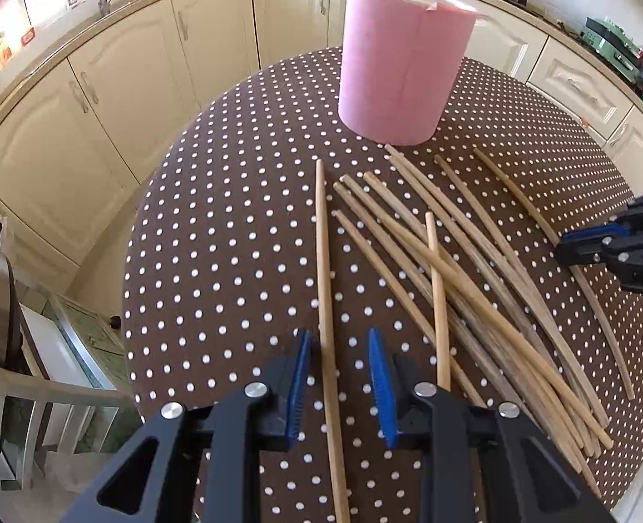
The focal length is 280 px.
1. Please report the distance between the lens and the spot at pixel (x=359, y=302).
Close to 13.0 cm.
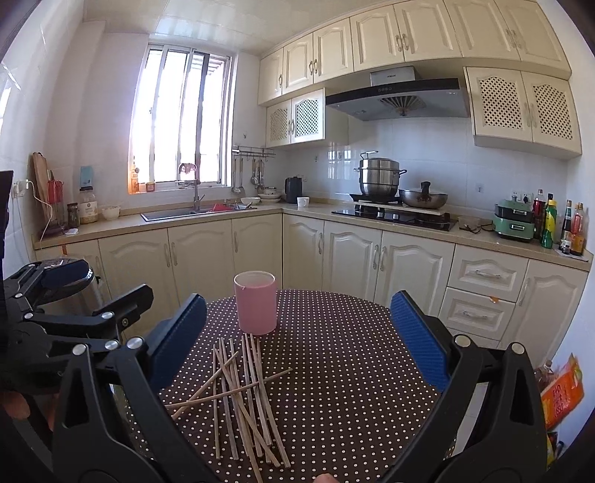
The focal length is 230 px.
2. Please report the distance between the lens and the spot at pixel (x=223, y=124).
Close to 196.1 cm.
